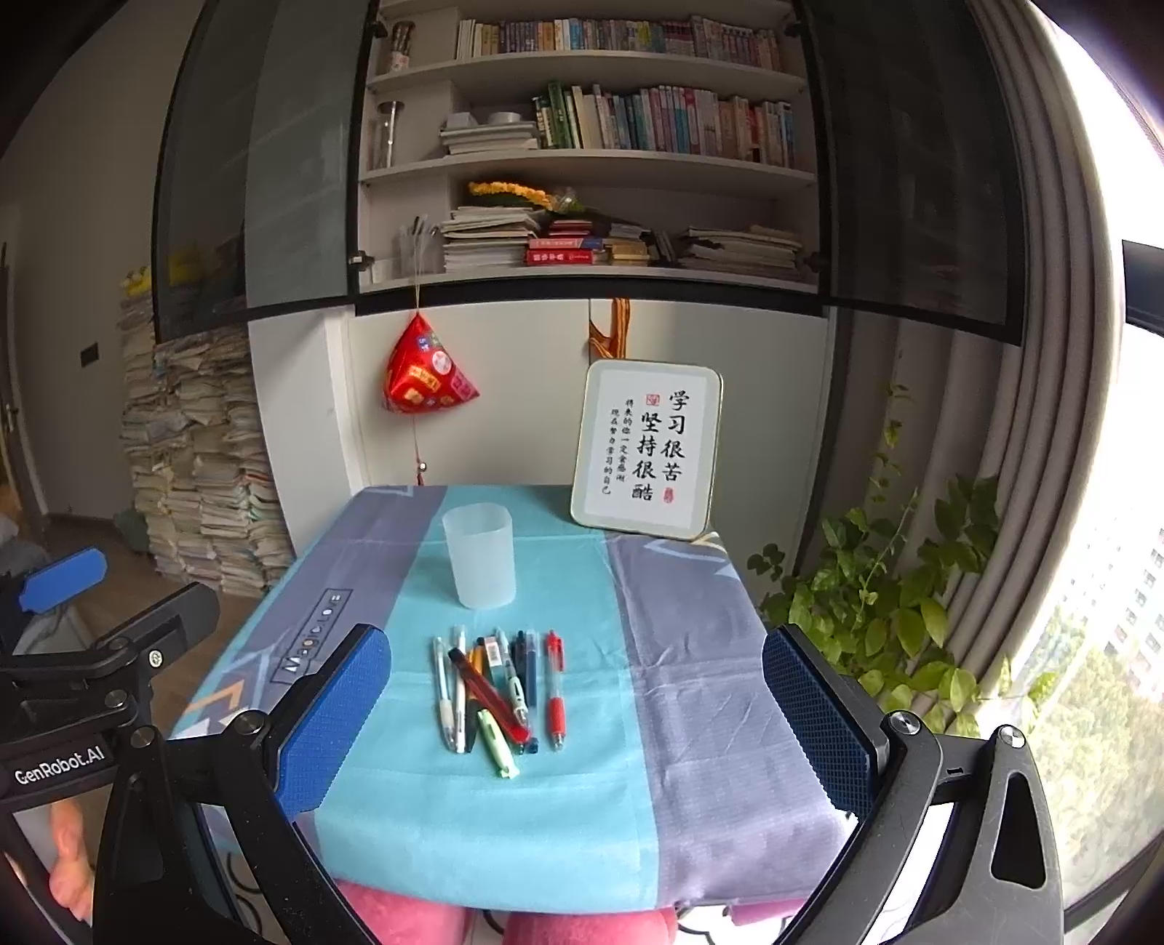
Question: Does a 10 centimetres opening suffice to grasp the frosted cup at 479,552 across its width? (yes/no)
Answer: yes

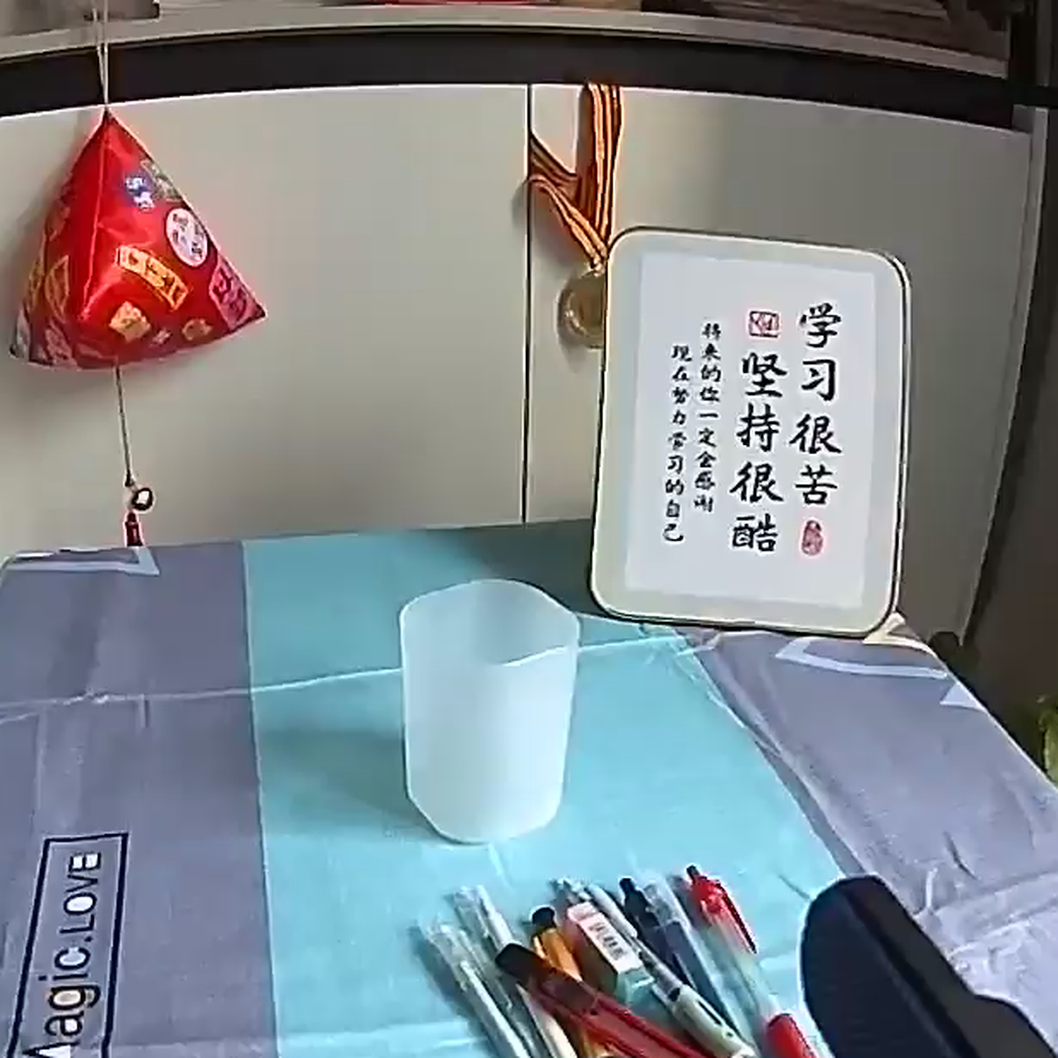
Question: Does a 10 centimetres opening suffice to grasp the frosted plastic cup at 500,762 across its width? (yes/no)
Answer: yes

